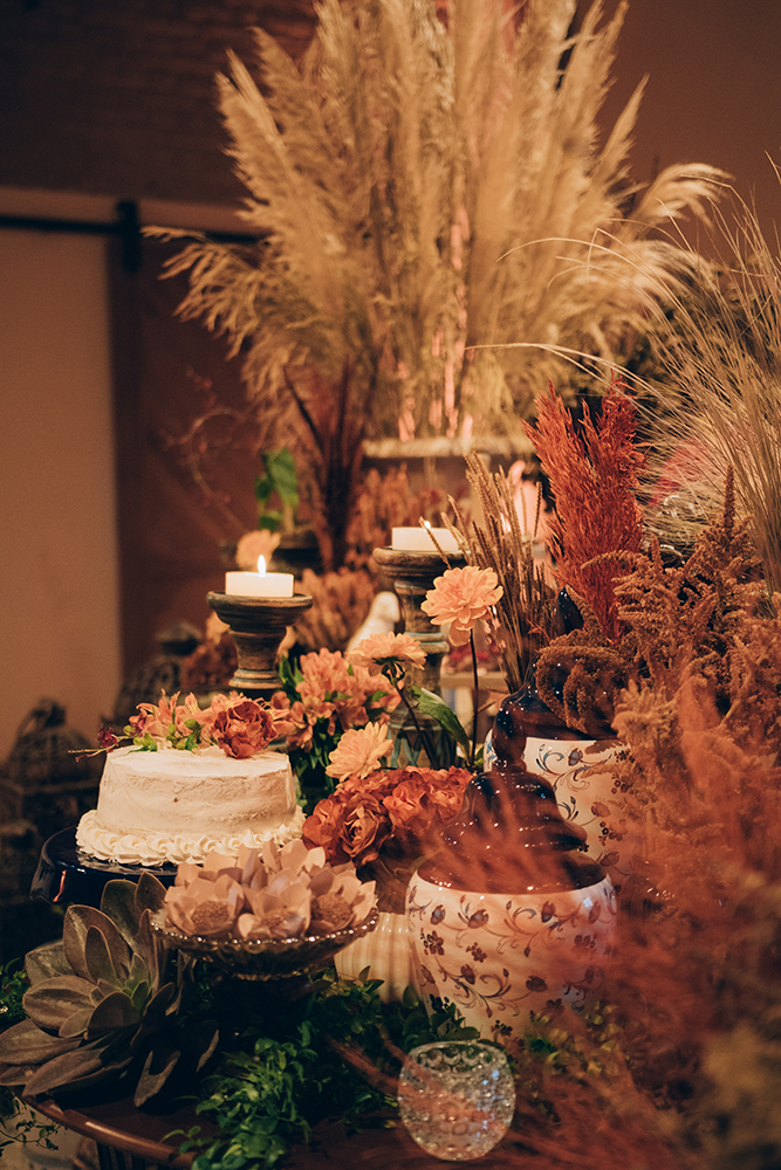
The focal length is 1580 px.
| estimated depth of the floral cake topper at [200, 725] | 6ft. |
| proximity winner the stone candle holder at [433, 645] vs the glass dessert stand at [265, 958] | The glass dessert stand. |
| far object the floral patterned vase at [509, 909] vs the white cake at [189, 804] | The white cake. |
| closer one (the point at [492, 802], the point at [683, 507]) | The point at [492, 802]. |
| depth at the point at [278, 1004] | 5ft. |
